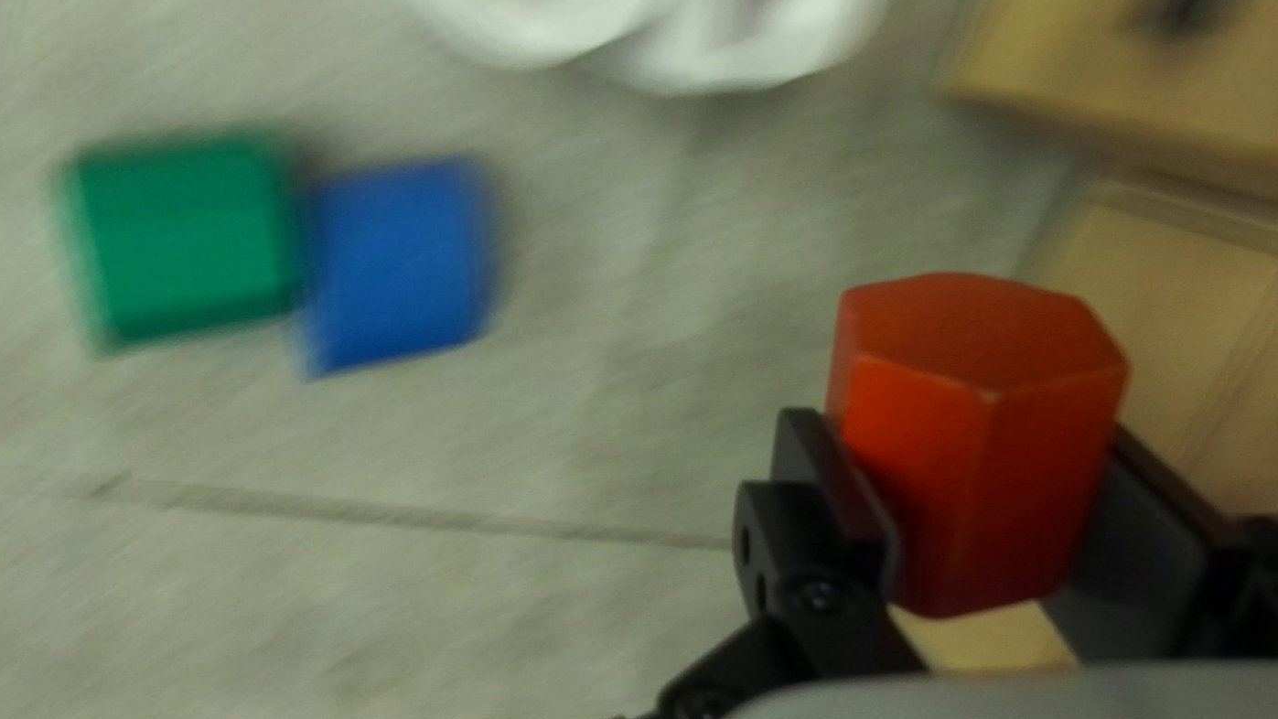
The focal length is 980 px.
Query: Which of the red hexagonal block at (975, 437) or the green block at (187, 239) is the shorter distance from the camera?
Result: The red hexagonal block.
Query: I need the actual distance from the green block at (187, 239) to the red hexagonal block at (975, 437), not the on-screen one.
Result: 14.4 cm.
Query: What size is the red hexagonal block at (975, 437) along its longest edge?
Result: 5.2 cm.
